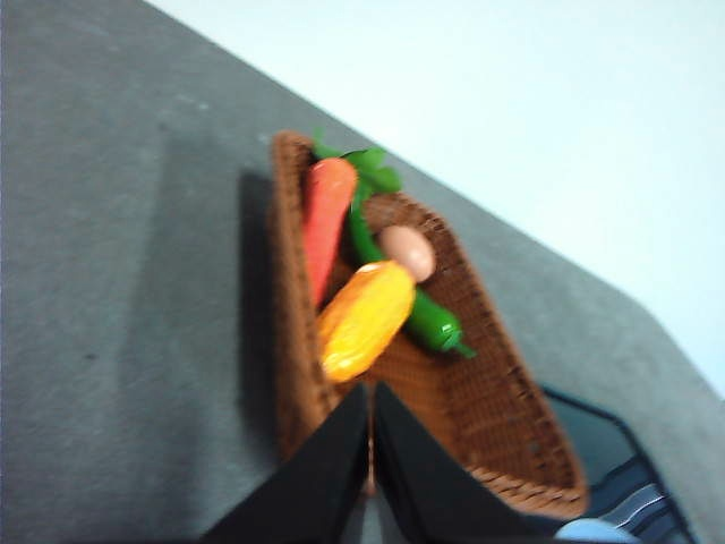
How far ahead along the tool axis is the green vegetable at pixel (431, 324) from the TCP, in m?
approximately 0.240m
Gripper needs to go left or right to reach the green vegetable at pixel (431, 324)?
right
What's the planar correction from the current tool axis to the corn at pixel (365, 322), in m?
left by 0.004m, down by 0.059m
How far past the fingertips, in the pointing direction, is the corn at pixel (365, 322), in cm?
approximately 16.1cm
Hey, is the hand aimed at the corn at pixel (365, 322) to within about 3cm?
no
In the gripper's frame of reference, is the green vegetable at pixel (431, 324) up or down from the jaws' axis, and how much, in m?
down by 0.099m
